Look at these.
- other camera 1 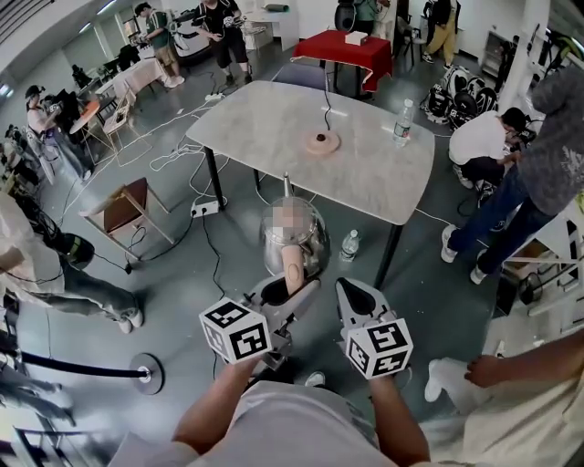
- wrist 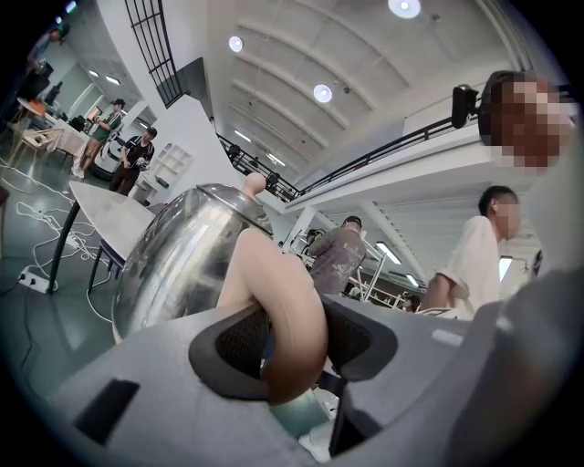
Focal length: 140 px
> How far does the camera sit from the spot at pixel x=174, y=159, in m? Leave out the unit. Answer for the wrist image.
2.79
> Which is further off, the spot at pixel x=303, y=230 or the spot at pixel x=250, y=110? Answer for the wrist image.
spot at pixel x=250, y=110
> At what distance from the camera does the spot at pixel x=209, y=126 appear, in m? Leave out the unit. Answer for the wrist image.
3.16
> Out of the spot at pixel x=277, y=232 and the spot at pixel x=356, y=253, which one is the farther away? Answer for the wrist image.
spot at pixel x=277, y=232
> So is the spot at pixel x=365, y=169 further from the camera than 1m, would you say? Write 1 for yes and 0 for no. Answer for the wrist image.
1
